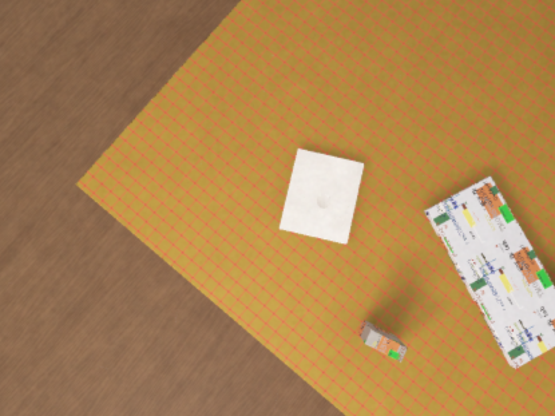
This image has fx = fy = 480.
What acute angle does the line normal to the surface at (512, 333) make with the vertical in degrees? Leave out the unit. 0
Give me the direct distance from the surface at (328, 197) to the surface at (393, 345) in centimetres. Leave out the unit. 23.3
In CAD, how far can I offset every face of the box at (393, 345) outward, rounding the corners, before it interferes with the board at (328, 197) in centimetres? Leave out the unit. 11.3
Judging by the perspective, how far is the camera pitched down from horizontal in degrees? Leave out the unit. 84
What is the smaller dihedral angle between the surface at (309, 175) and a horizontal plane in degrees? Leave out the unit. 0
